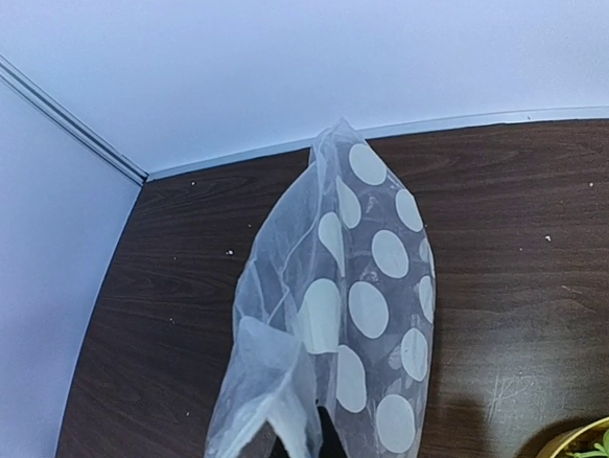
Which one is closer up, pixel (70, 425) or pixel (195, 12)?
Pixel (195, 12).
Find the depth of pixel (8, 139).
53.5 centimetres or so.
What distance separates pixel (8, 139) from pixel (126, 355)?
Straight line: 50.1 centimetres.
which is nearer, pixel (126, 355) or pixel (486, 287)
Pixel (486, 287) is nearer.
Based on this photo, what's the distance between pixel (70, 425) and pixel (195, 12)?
Best guess: 74.8 centimetres.
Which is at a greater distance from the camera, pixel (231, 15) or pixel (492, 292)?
It's pixel (231, 15).
